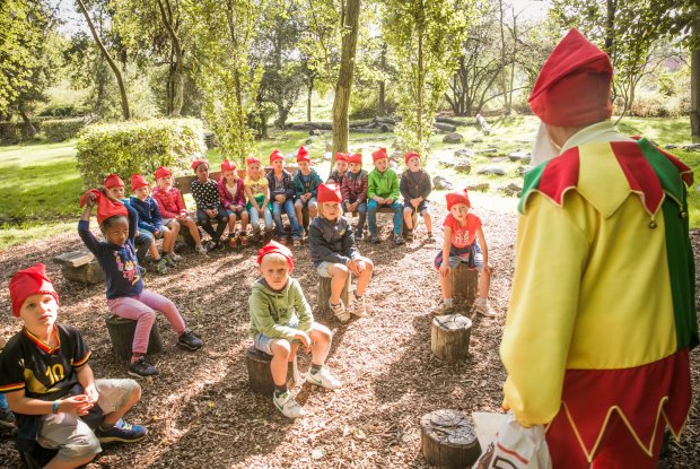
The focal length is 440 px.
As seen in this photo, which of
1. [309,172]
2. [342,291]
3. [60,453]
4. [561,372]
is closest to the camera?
[561,372]

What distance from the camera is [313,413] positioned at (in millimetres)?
3477

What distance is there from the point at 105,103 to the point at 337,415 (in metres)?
25.6

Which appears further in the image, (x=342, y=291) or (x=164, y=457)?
(x=342, y=291)

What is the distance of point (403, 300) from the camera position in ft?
17.6

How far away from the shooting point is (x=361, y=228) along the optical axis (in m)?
7.70

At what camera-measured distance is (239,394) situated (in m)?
3.72

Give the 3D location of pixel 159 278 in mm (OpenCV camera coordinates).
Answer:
(-2718, 629, 6352)

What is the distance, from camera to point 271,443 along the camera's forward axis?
3156mm

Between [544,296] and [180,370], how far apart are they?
368cm

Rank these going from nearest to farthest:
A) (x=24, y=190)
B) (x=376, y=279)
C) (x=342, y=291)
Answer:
(x=342, y=291) → (x=376, y=279) → (x=24, y=190)

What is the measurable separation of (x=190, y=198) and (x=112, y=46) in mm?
15474

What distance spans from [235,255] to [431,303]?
342cm

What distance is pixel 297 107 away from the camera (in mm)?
42219

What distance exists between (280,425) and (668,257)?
2.84m

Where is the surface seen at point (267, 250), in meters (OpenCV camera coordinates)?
(-0.66, 0.13, 3.52)

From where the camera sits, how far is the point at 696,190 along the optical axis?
9.05m

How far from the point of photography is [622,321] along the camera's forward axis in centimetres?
131

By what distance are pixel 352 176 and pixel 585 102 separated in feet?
20.9

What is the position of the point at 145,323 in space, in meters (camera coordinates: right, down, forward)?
(-1.90, 0.83, 4.13)

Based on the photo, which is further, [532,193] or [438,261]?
[438,261]

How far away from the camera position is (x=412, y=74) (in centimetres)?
1062

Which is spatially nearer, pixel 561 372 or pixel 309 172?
pixel 561 372
